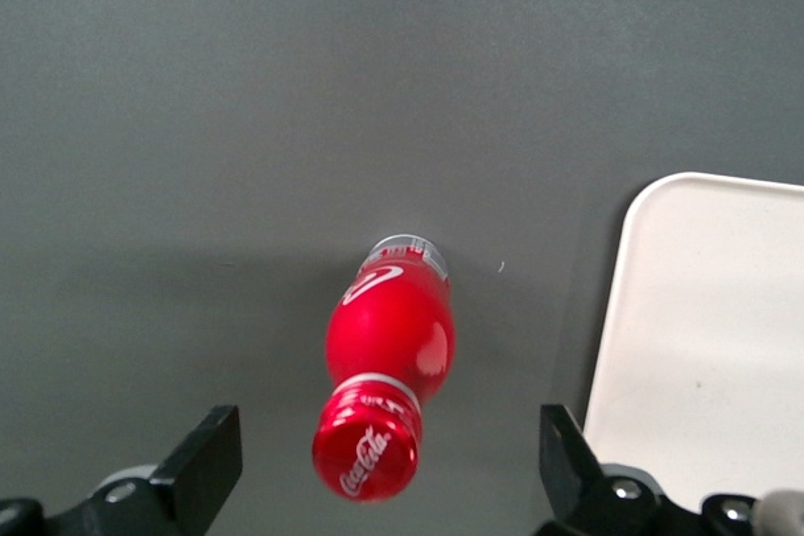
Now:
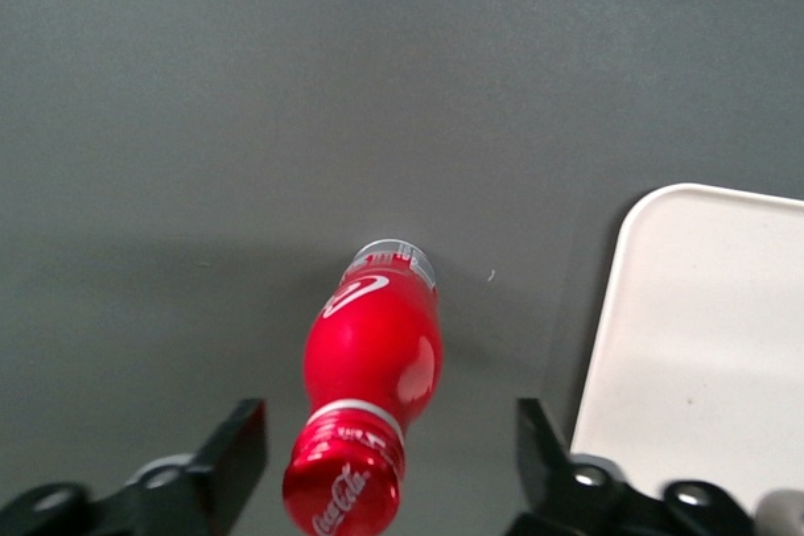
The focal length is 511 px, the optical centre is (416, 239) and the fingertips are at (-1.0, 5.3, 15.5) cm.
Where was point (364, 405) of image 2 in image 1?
[383, 378]
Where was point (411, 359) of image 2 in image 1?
[425, 340]
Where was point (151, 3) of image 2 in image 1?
[172, 17]
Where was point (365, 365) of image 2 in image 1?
[383, 344]
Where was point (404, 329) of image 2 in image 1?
[419, 313]
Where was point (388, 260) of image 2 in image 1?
[402, 253]
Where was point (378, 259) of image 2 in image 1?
[392, 252]
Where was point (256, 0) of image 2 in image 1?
[270, 11]
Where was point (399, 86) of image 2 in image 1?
[408, 88]
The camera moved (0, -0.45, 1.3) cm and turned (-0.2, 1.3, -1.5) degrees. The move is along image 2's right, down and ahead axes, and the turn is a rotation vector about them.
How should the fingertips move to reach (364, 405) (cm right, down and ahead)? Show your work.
In image 1: (383, 378)
Lens distortion: small
Without the rotation = (383, 378) rotated by (0.2, -1.3, 1.5) degrees = (368, 375)
Disparity in y = 375 − 405 = -30 px
Pixels from centre = 375 − 239 = 136 px
Depth = (focal length × move down − pixels from centre × move ahead) ÷ disparity = (511 × (-0.45) − 136 × 1.3) ÷ (-30) = (-229.95 − 176.8) ÷ (-30) = -406.75 ÷ (-30) = 13.6 cm
Right of the camera = (x − centre x) × depth ÷ focal length = (364 − 416) × 13.6 ÷ 511 = -1.4 cm
Down from the camera = (y − centre y) × depth ÷ focal length = (405 − 239) × 13.6 ÷ 511 = 4.4 cm
From the fingertips = (right, down, depth) − fingertips = (-1.4, 4.4, 13.6) − (-1.0, 5.3, 15.5) = (-0.4, -0.9, -1.9) cm
Is that point where the fingertips would close? maybe
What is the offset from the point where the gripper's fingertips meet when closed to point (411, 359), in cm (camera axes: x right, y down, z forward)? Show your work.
In image 1: (425, 340)
Lens distortion: small
Without the rotation = (425, 340) rotated by (0.2, -1.3, 1.5) degrees = (411, 338)
Disparity in y = 338 − 359 = -21 px
Pixels from centre = 338 − 239 = 99 px
Depth = (focal length × move down − pixels from centre × move ahead) ÷ disparity = (511 × (-0.45) − 99 × 1.3) ÷ (-21) = (-229.95 − 128.7) ÷ (-21) = -358.65 ÷ (-21) = 17.1 cm
Right of the camera = (x − centre x) × depth ÷ focal length = (411 − 416) × 17.1 ÷ 511 = -0.2 cm
Down from the camera = (y − centre y) × depth ÷ focal length = (359 − 239) × 17.1 ÷ 511 = 4.0 cm
From the fingertips = (right, down, depth) − fingertips = (-0.2, 4.0, 17.1) − (-1.0, 5.3, 15.5) = (0.8, -1.3, 1.6) cm
Is that point where the fingertips would close? no
